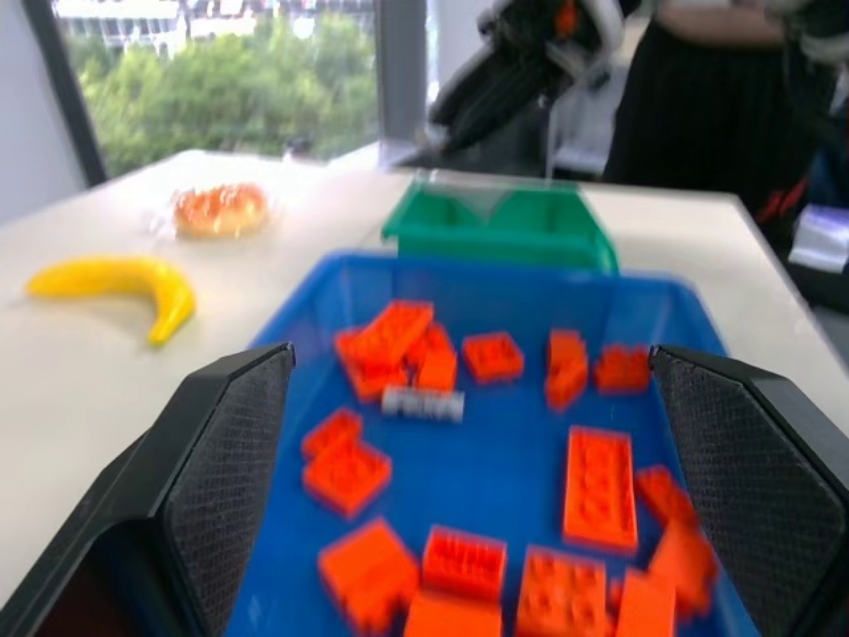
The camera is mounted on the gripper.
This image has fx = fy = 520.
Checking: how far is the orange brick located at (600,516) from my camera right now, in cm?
22.6 cm
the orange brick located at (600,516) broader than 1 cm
Yes
